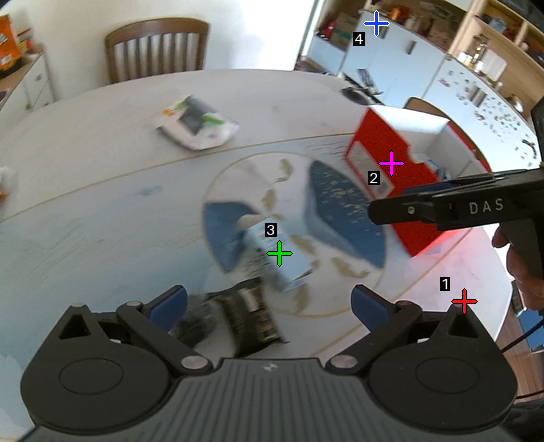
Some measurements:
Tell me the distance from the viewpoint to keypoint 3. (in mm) 247 millimetres.
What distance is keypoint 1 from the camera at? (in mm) 301 millimetres.
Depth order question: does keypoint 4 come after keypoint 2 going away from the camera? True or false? True.
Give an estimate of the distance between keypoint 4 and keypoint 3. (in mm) 2624 millimetres.
